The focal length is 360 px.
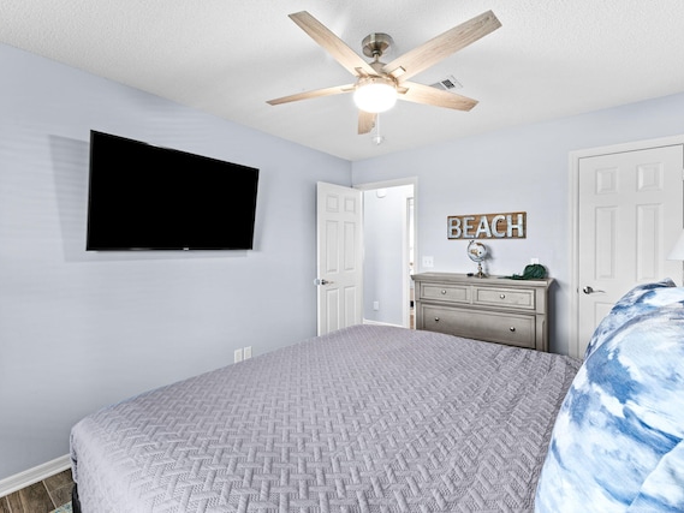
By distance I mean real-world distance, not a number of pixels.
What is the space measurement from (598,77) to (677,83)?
0.63m

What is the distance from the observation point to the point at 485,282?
3193mm

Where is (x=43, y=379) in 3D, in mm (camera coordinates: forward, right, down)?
(2020, -1741, 715)

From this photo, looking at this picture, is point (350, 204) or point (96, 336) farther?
point (350, 204)

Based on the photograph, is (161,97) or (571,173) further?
(571,173)

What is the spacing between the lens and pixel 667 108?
2749mm

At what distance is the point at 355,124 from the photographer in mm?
3174

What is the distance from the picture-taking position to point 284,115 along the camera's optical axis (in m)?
2.97

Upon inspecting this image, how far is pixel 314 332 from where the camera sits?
3906 mm

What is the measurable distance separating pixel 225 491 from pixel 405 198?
187 inches

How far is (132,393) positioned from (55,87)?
2.02 meters

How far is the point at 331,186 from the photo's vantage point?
3943 mm

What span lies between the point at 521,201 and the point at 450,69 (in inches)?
66.0

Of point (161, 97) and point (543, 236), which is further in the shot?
point (543, 236)

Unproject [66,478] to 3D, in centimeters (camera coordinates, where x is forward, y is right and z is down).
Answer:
(202, -161, 130)

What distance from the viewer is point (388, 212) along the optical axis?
542 centimetres

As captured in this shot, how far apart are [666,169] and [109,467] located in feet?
12.4

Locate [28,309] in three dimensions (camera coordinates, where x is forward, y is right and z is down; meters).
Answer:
(1.96, -1.78, 0.30)

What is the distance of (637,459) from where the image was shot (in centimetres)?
59

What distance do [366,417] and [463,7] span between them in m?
1.83

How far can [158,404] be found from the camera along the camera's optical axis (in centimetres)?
133

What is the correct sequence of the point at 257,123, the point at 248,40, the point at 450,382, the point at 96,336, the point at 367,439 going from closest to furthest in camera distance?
1. the point at 367,439
2. the point at 450,382
3. the point at 248,40
4. the point at 96,336
5. the point at 257,123

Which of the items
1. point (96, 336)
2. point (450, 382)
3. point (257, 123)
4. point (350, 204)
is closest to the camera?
point (450, 382)
